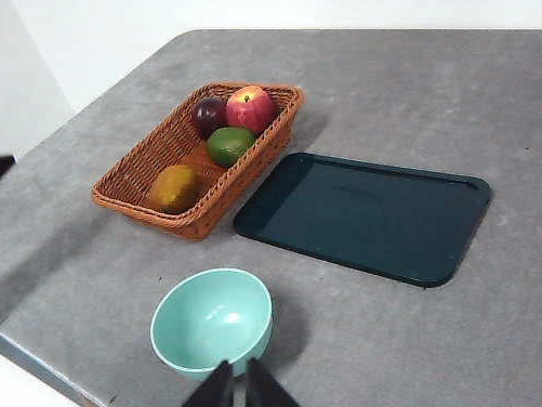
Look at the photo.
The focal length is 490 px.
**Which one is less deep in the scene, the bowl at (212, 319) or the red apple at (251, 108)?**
bowl

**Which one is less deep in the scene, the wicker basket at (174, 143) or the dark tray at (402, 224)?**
dark tray

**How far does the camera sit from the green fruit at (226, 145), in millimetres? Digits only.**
653

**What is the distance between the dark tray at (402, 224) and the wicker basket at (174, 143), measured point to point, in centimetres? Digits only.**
36

